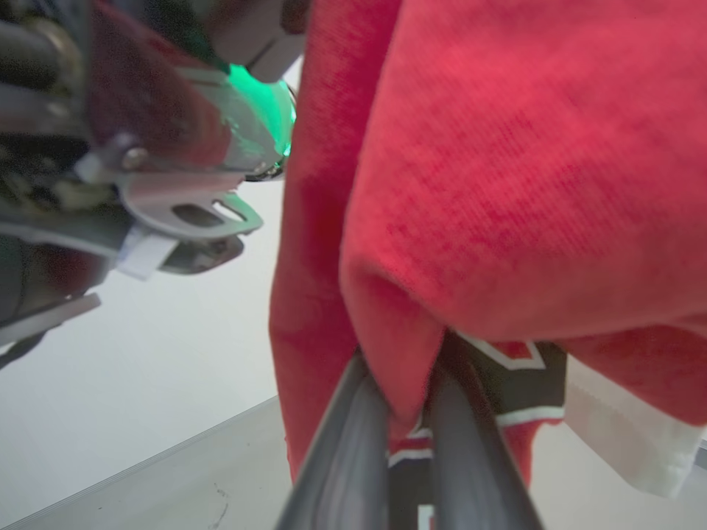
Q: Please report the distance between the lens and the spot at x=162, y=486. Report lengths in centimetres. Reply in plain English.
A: In camera coordinates, the spot at x=162, y=486 has a depth of 70.6cm.
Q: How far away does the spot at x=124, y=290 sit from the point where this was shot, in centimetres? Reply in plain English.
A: Relative to the camera, the spot at x=124, y=290 sits at a depth of 63.3cm.
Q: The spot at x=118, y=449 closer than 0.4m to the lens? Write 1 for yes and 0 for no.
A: 0
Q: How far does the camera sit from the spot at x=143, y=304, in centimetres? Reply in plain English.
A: From the lens, the spot at x=143, y=304 is about 65.7cm away.
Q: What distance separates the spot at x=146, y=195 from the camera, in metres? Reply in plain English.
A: The spot at x=146, y=195 lies at roughly 0.071m from the camera.
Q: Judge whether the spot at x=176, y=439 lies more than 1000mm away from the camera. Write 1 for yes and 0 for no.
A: 0
